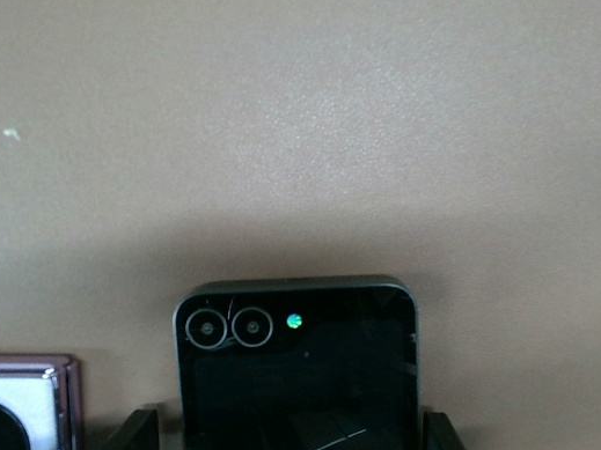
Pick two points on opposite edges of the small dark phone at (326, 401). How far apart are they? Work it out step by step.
True span: about 6.9 cm
Edge pixels: (182, 406), (417, 399)
Span in the image = sqrt((417 - 182)^2 + (406 - 399)^2) = 235 px
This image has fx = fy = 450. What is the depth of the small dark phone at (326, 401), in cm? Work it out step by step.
Distance = focal length * true span / span in the image = 450 * 6.9 / 235 = 13.2 cm
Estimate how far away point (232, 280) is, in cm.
14.0
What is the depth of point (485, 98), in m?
0.14
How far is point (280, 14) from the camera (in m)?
0.13
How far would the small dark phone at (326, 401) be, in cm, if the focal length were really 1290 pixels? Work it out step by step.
Distance = focal length * true span / span in the image = 1290 * 6.9 / 235 = 37.9 cm
